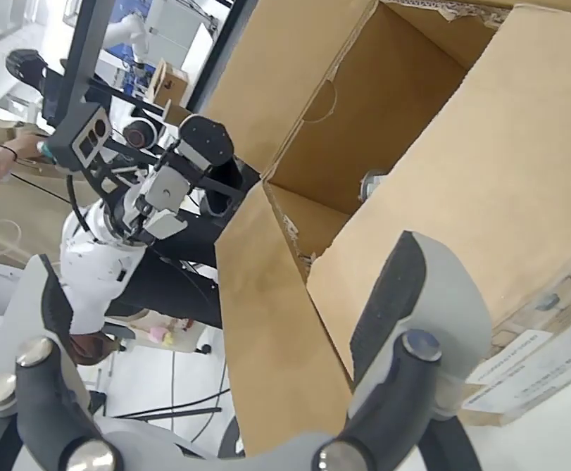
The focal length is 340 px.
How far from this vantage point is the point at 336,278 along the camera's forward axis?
0.279m

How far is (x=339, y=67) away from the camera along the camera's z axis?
351 millimetres

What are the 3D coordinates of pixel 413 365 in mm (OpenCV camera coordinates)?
(25, 27, 75)

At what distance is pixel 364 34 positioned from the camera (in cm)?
33.3

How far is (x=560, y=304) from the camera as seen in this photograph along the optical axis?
0.634ft

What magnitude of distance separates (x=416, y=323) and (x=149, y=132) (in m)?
1.507

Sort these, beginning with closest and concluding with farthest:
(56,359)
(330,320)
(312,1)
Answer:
1. (56,359)
2. (330,320)
3. (312,1)

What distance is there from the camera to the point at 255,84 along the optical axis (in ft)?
1.416

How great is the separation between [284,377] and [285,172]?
23.1 centimetres

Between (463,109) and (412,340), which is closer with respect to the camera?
(412,340)

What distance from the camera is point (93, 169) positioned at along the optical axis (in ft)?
1.125

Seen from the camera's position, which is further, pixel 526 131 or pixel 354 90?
pixel 354 90

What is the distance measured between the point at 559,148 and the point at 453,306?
5.69 inches

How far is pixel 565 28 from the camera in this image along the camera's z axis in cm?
18.8

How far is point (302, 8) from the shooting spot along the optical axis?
0.377 m

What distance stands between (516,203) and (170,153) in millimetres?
292

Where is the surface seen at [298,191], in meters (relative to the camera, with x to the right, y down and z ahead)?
(0.012, -0.049, 0.441)

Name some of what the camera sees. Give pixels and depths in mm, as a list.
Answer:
- open cardboard box (531,143): 190 mm
